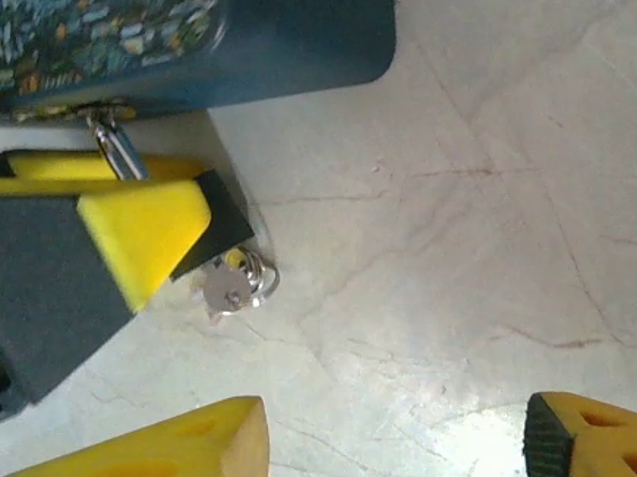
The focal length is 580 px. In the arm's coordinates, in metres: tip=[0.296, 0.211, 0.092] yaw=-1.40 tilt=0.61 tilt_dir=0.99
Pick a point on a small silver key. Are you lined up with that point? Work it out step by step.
Small silver key: pixel (227, 288)
Where the gripper would land if lowered straight down: (524, 317)
Offset right in the image ≈ -0.106 m
Offset up in the image ≈ 0.001 m
Image right, in the arm's axes = (cos(yaw), sin(yaw)) = (cos(-1.40), sin(-1.40)) = (0.170, -0.985)
Image up, in the arm's axes = (-sin(yaw), cos(yaw)) = (0.985, 0.170)
Move = offset right · image right + offset up · image up = -0.106 · (0.170, -0.985) + 0.001 · (0.985, 0.170) = (-0.017, 0.105) m
Goal = tip + move = (0.296, 0.211) + (-0.017, 0.105) = (0.279, 0.316) m
Length of the move = √((-0.017)² + 0.105²) = 0.106 m
Lined up (within 0.02 m)? 0.106 ≥ 0.02, so no
